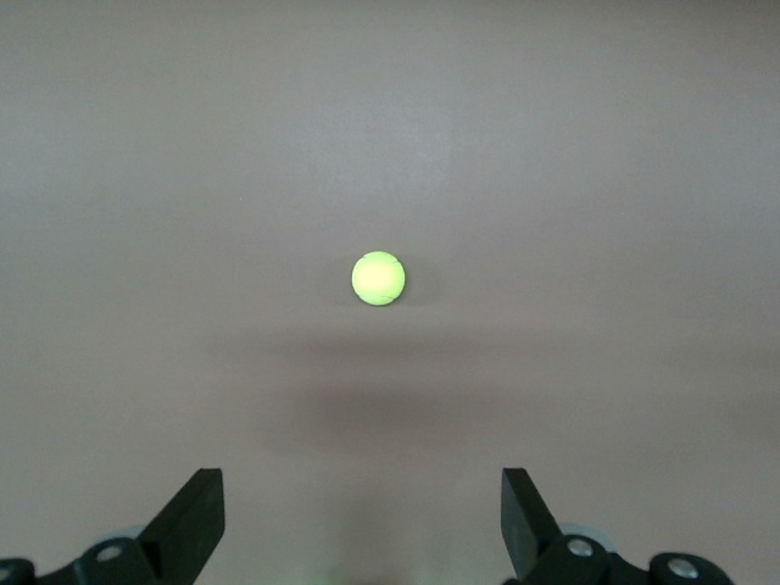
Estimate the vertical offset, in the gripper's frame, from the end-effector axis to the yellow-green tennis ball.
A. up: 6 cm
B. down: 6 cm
A.

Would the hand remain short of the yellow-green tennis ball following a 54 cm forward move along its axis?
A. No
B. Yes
A.

